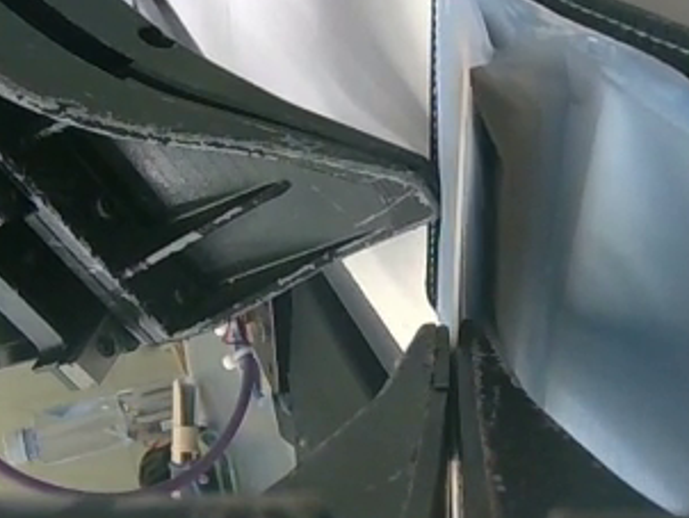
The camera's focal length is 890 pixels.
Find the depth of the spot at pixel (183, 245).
23.0 cm
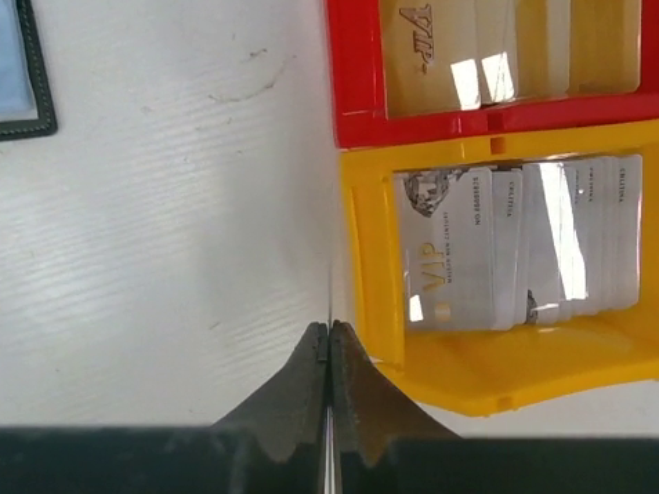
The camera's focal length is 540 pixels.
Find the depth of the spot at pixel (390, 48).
27.6 cm
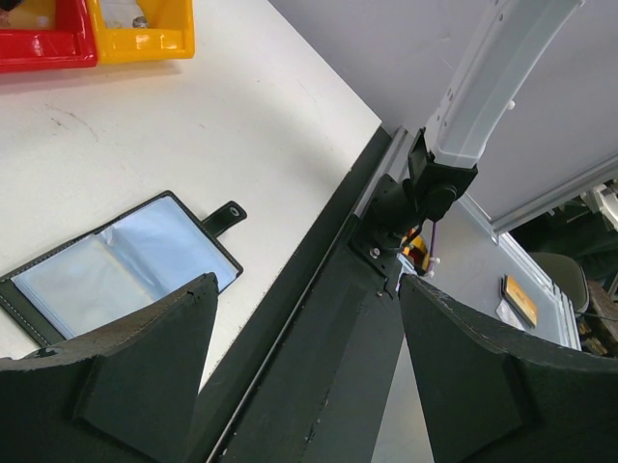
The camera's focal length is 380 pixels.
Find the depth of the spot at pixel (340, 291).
42.7 cm
